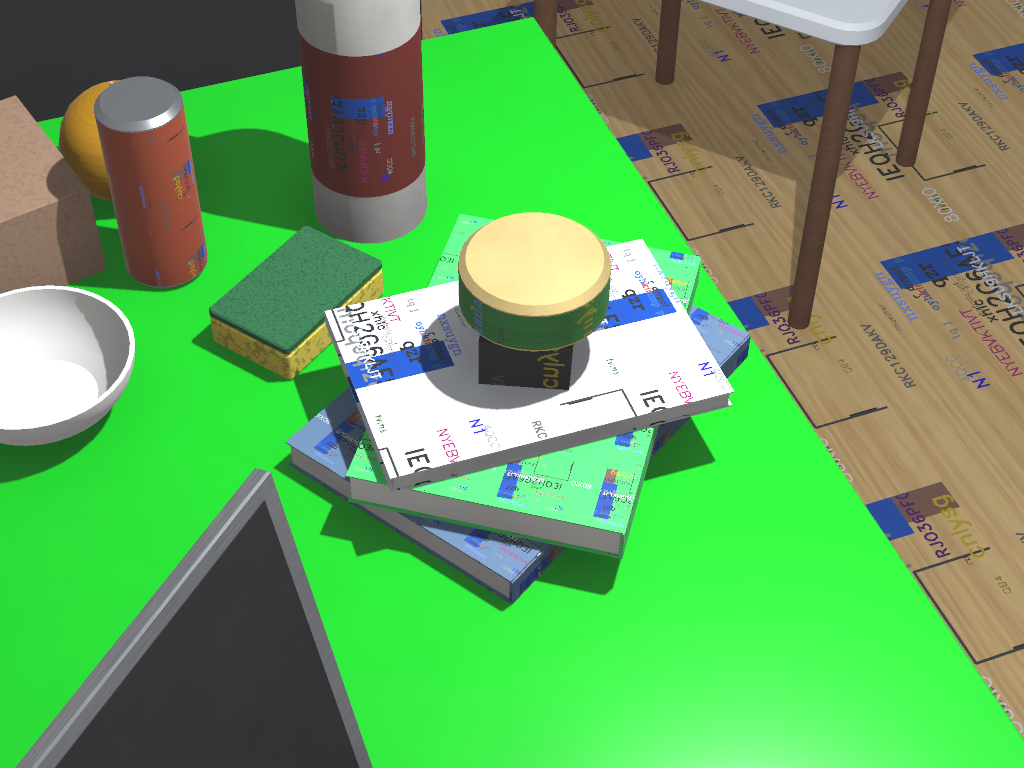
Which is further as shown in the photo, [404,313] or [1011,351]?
[1011,351]

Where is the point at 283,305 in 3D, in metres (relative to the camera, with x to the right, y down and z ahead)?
(-0.141, -0.048, 1.057)

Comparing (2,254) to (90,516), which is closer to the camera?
(90,516)

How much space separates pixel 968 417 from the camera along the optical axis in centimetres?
208.1

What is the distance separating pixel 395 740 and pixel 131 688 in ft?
0.797

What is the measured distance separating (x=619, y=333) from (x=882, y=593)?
0.212 m

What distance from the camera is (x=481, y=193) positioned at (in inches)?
46.34

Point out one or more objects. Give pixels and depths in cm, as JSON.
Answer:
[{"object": "can", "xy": [152, 180], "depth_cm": 104.0}, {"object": "bowl", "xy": [59, 362], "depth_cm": 105.5}]

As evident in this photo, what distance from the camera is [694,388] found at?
3.197ft

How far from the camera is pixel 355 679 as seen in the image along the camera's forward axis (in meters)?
0.901

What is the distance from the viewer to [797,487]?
3.265 ft

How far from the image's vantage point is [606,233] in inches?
45.24

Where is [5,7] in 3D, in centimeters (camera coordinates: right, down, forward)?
(-44.7, -33.3, 151.2)

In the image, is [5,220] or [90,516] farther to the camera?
[5,220]

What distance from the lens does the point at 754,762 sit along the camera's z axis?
868mm

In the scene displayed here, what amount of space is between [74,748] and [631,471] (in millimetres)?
397

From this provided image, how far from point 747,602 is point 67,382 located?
1.414 feet

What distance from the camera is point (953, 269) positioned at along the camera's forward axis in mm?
2266
